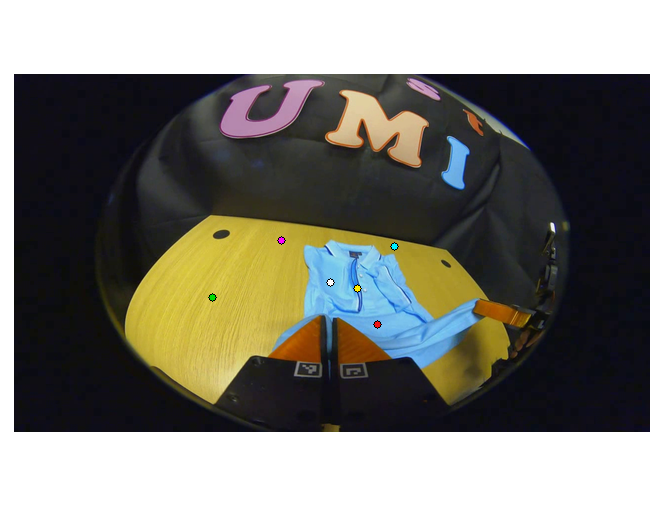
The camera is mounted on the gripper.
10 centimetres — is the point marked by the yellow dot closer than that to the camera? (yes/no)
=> No.
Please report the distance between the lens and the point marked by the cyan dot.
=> 53.6 centimetres.
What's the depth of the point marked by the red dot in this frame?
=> 25.1 centimetres.
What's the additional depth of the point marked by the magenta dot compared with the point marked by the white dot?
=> 10.4 centimetres.
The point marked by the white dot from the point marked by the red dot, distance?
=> 13.3 centimetres.
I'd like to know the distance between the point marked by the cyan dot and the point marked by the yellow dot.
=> 30.7 centimetres.
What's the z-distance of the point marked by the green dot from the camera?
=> 21.8 centimetres.
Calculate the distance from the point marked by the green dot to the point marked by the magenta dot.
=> 25.3 centimetres.
